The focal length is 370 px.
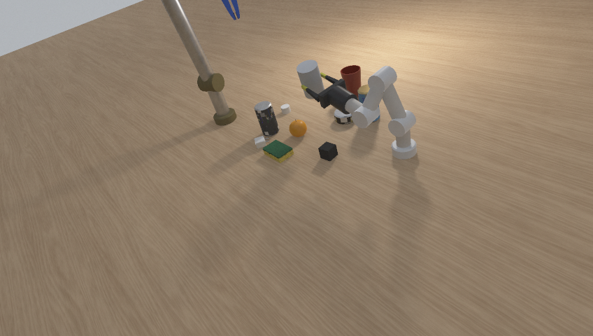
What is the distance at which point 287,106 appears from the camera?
1507 mm

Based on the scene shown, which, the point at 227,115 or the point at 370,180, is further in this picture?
the point at 227,115

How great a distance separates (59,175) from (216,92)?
0.771 metres

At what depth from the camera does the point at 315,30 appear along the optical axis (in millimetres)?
2246

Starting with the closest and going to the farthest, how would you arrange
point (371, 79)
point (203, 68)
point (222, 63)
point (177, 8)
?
point (371, 79)
point (177, 8)
point (203, 68)
point (222, 63)

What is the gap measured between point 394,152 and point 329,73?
0.730 metres

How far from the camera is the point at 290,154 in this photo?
1264 mm

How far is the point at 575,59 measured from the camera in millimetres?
1318

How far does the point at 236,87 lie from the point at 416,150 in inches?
41.30

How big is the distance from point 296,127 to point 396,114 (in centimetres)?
39.1

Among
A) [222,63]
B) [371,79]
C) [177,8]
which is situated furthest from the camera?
[222,63]

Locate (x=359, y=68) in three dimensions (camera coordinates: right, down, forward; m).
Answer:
(0.245, -0.387, 1.439)

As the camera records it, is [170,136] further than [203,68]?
Yes

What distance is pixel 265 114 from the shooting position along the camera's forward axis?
1.341 m

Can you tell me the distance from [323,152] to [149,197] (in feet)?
2.047

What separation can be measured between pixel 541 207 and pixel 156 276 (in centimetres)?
97.9

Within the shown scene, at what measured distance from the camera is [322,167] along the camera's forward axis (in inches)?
46.44

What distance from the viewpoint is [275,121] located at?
1.381 m

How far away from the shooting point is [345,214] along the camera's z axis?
995 millimetres

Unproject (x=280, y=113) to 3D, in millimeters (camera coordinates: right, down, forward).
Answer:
(-66, -229, 1531)

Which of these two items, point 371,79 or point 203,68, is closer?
point 371,79

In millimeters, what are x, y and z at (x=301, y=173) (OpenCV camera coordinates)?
(17, 19, 1179)

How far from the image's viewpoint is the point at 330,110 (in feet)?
4.747
